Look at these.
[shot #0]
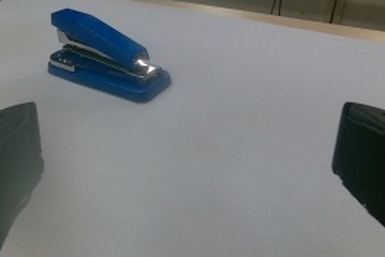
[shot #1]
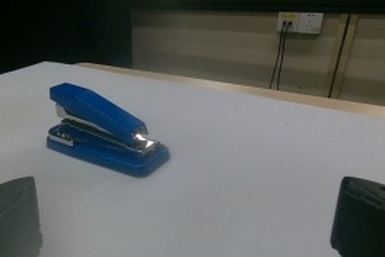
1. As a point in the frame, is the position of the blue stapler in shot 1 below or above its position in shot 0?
below
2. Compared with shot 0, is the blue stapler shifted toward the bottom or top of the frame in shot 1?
bottom
